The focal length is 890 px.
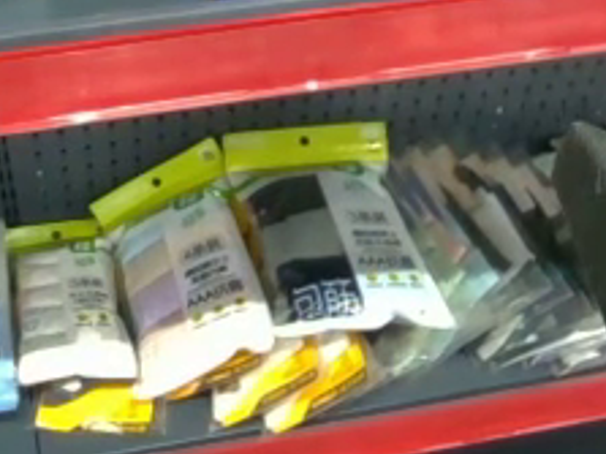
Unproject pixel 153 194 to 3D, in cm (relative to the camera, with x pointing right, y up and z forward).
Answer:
(-13.3, 2.9, 78.1)

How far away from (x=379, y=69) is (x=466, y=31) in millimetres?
47

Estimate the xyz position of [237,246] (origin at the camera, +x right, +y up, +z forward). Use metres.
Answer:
(-0.056, -0.015, 0.745)

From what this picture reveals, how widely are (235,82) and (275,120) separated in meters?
0.397

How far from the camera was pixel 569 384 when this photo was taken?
0.761 meters

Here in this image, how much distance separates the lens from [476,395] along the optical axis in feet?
2.433

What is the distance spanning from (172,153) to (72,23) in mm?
406

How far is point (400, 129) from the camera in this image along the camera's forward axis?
895mm

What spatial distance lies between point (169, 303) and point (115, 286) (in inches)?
2.52

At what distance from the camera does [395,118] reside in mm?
886

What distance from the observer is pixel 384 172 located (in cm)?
83.0

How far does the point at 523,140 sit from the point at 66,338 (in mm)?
510

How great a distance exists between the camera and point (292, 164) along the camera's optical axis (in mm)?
798

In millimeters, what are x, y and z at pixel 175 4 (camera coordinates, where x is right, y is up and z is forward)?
(-62, 108, 424)

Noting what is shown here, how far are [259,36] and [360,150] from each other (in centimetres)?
39.3

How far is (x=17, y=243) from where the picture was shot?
0.779 m

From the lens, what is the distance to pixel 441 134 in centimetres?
91.7

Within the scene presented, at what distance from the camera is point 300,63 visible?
1.433 ft
